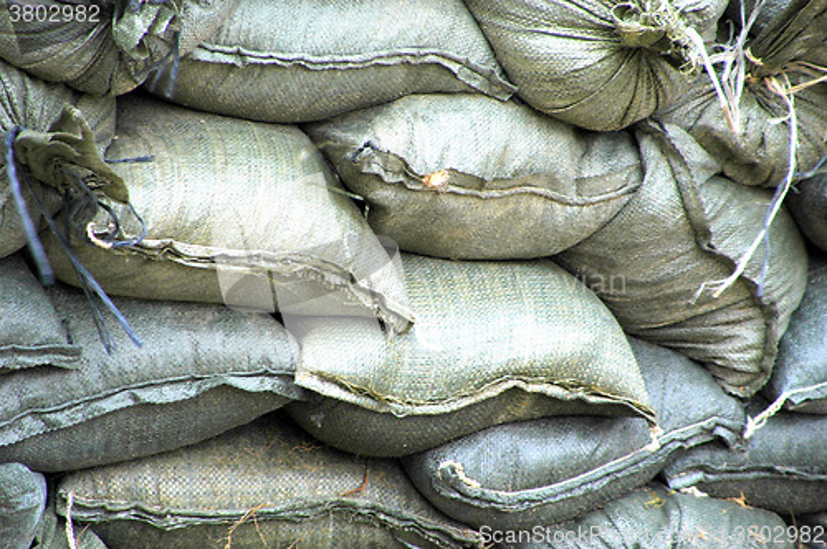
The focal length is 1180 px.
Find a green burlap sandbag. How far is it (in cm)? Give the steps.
Position in the image: (235, 222)
Endpoints: (60, 219), (401, 278)
Apparent size = √((401 − 60)² + (278 − 219)²) = 346 px
Physical size ≈ 46.0 cm
Distance = focal length × physical size ÷ apparent size = 1180 × 46.0 ÷ 346 = 156.9 cm
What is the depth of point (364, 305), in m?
1.628
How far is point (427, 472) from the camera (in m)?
1.767
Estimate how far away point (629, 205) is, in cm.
181.1
